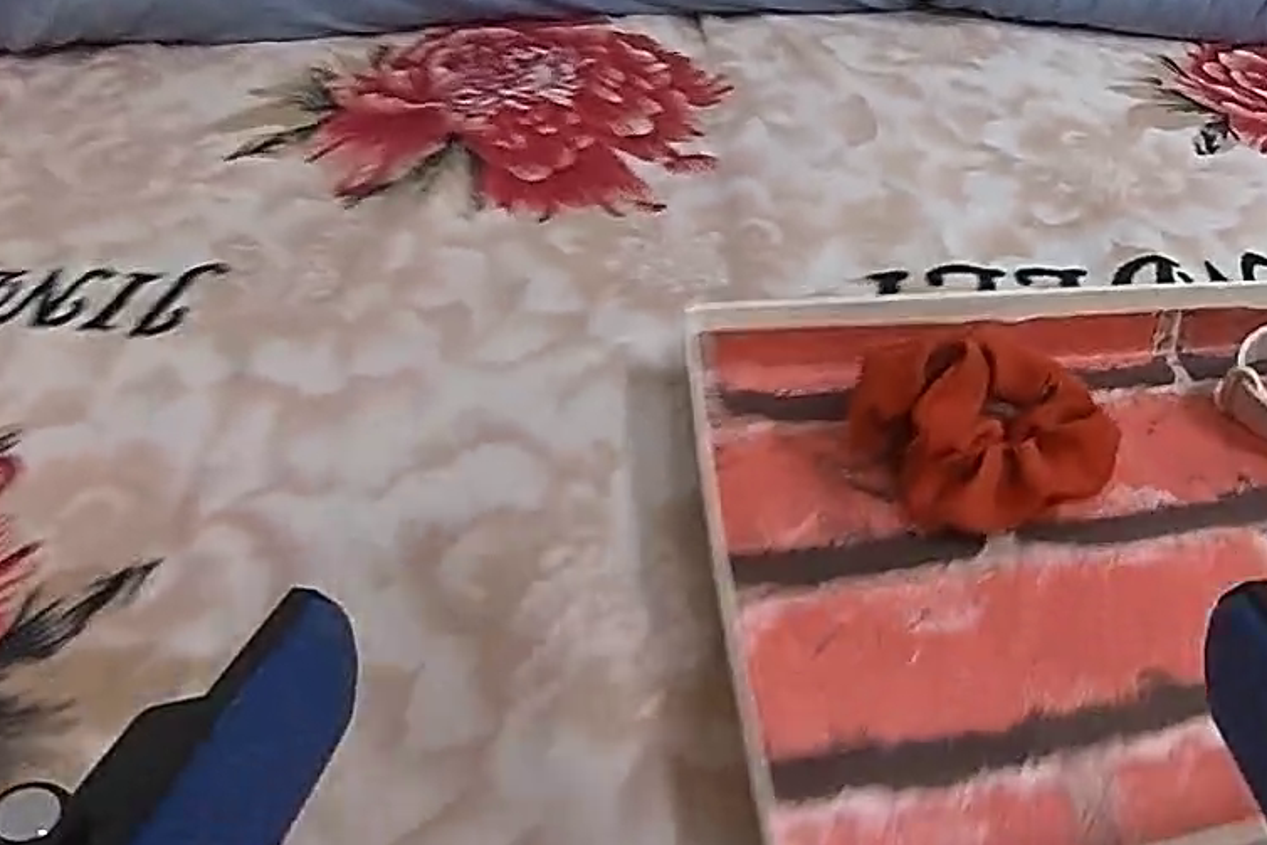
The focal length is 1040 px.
| true width of the rust-orange fabric scrunchie at <977, 422> | 9.4cm |
| lens-to-rust-orange fabric scrunchie at <977, 422> distance | 34.4cm |
